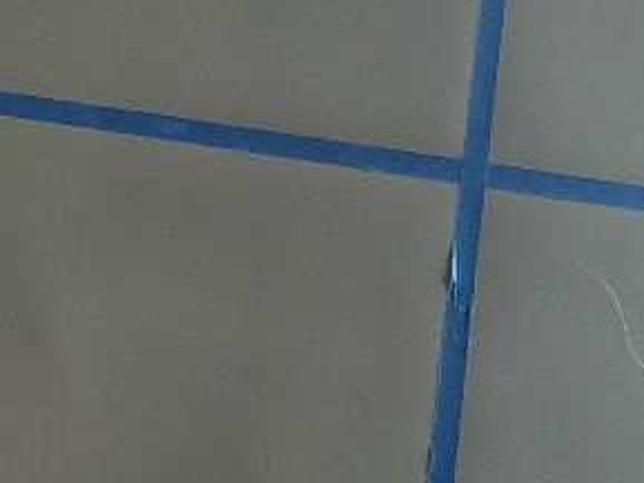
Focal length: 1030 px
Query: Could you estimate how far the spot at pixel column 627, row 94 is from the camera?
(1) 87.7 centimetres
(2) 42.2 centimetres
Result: 2
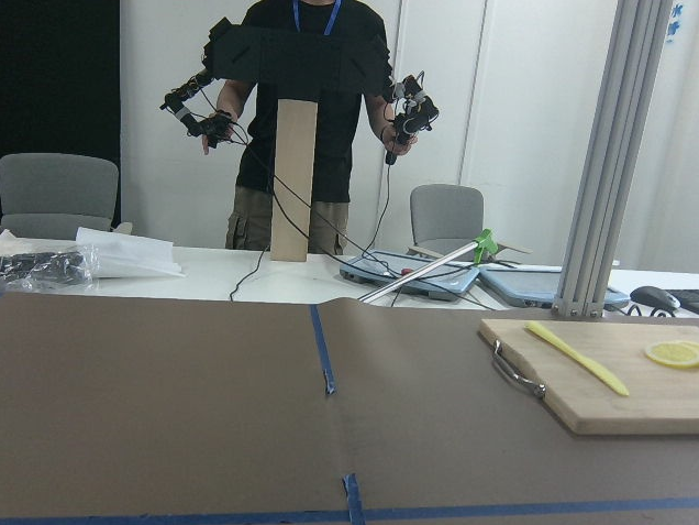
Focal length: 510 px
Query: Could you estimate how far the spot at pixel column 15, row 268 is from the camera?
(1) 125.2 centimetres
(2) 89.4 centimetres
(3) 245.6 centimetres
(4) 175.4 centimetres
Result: 2
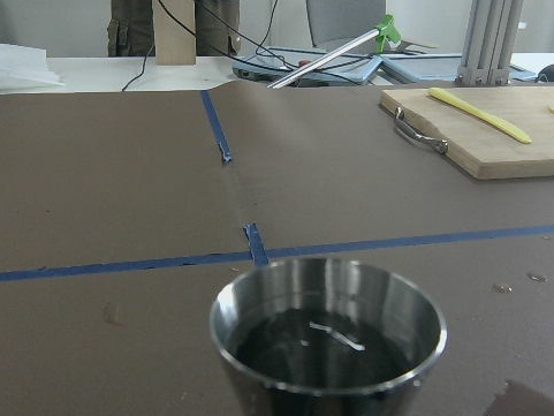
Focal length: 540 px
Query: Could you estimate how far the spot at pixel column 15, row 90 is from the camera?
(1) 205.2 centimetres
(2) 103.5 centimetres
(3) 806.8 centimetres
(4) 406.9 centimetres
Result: 2
